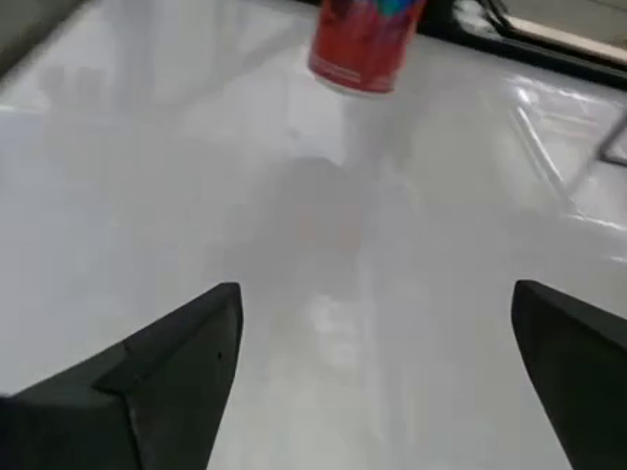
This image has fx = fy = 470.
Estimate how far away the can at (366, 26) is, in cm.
31.7
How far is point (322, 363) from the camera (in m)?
0.232
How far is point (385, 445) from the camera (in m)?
0.211
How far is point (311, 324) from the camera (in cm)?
24.7
